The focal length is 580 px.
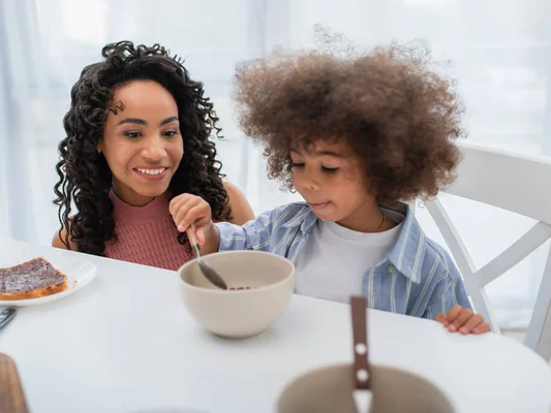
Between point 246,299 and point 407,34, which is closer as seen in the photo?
point 246,299

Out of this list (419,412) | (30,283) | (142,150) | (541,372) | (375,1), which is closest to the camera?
(419,412)

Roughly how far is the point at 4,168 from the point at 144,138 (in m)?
1.35

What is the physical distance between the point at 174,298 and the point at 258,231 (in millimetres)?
366

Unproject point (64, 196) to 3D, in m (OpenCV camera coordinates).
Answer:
(-0.53, -0.02, 1.47)

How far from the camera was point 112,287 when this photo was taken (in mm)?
882

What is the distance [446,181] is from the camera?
1024 millimetres

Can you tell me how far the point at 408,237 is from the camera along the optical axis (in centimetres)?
99

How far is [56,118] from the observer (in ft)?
7.63

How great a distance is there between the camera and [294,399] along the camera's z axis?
484 millimetres

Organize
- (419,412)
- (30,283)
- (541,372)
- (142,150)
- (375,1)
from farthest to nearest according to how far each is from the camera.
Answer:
(375,1) → (142,150) → (30,283) → (541,372) → (419,412)

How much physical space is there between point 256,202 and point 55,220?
2.80 feet

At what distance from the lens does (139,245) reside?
142 cm

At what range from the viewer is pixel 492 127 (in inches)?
86.5

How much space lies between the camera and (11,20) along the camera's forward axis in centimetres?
222

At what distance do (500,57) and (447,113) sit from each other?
1337 mm

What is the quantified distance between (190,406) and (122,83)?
896mm

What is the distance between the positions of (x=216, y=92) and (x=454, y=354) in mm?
1754

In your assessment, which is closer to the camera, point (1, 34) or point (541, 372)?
point (541, 372)

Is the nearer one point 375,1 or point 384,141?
point 384,141

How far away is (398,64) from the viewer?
3.15ft

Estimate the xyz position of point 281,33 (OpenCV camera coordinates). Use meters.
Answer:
(0.02, -0.64, 2.15)

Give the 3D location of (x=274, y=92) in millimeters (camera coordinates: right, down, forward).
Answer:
(-2, -189, 968)
